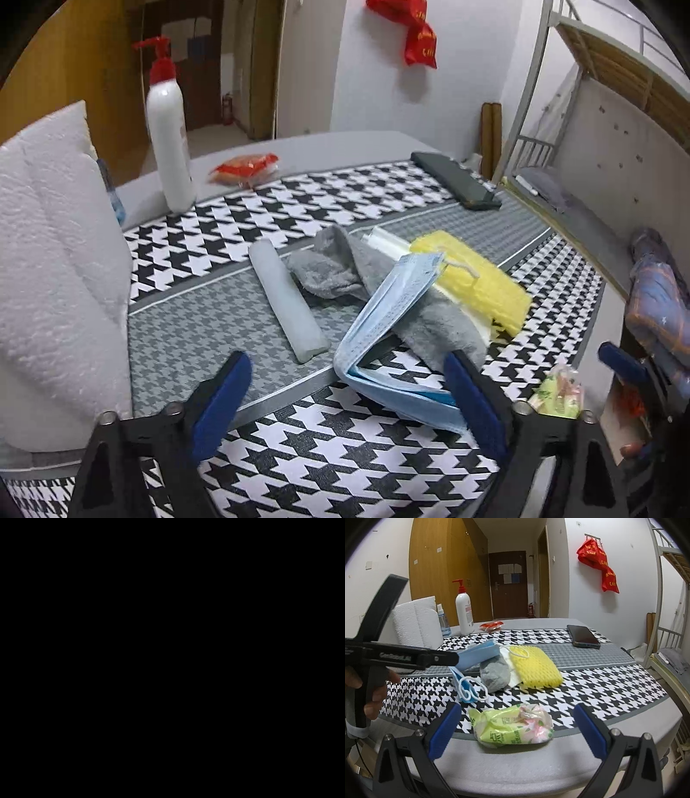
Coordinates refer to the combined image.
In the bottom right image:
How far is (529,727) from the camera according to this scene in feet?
0.359

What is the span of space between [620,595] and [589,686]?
5.413ft

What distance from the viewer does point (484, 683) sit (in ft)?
0.613

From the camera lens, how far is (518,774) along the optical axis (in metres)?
0.090

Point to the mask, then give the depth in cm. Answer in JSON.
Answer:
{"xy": [477, 655], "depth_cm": 22.6}

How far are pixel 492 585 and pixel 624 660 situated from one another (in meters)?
3.917

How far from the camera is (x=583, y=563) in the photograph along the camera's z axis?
1000 mm

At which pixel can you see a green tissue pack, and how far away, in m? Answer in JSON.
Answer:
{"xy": [515, 725], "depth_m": 0.113}

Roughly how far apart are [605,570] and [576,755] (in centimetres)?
157.0

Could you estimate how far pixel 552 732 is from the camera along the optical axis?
0.116m

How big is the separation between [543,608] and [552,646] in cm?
266.4

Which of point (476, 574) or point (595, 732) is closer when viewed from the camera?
point (595, 732)

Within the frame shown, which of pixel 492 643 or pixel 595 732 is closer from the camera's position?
pixel 595 732

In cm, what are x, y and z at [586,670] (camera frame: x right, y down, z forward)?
(13.1, 2.3, 23.0)

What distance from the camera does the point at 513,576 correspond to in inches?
130.52

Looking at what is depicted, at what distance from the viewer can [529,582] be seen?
338.7cm

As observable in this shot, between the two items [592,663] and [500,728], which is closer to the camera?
[500,728]

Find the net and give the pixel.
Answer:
(534, 666)

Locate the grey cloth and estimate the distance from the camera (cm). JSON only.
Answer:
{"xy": [495, 675], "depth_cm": 19.0}

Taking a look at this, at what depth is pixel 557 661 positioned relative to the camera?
261mm

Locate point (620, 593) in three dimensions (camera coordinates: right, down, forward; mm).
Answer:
(1216, -780, 1109)
